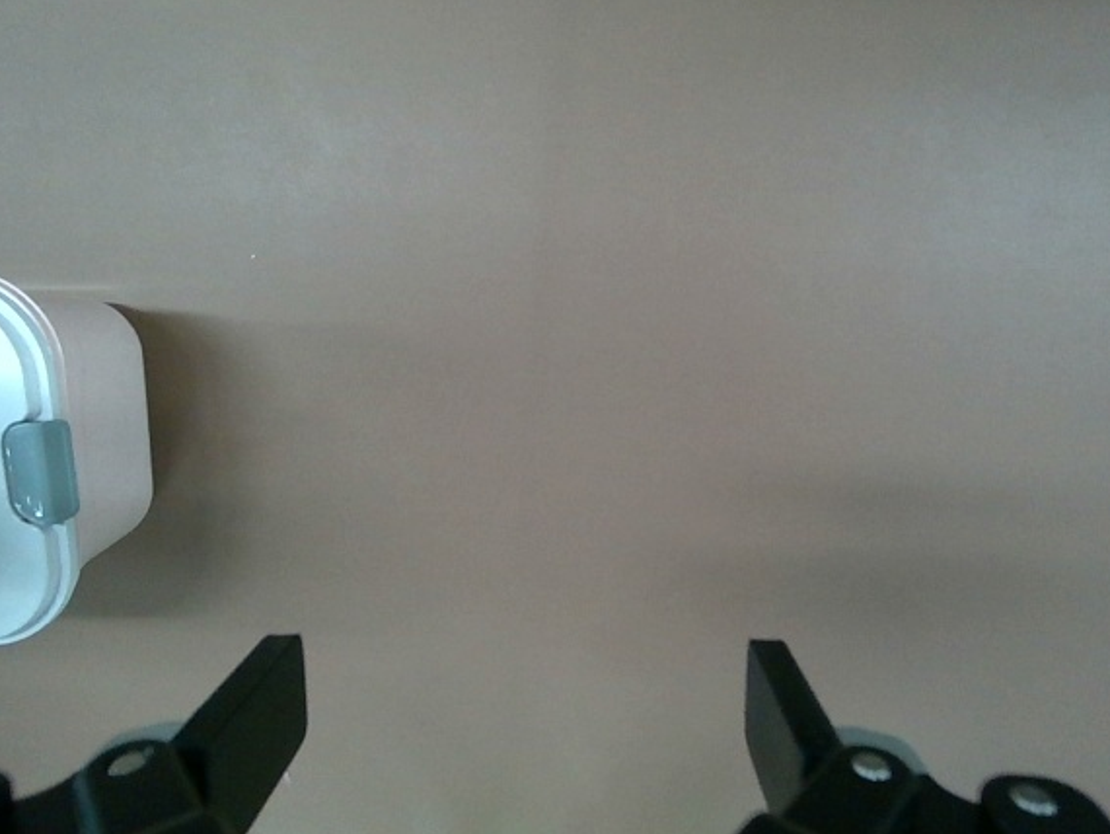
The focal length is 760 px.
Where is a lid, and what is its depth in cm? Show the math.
Location: (18, 562)
Edges: (17, 291), (17, 640)
Size in pixels = 640 - 291 = 349 px
Actual size ~ 21.9 cm
Depth = focal length * actual size / size in pixels = 760 * 21.9 / 349 = 47.7 cm
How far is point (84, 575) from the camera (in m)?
0.63
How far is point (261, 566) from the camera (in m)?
0.62
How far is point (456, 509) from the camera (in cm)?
61.6
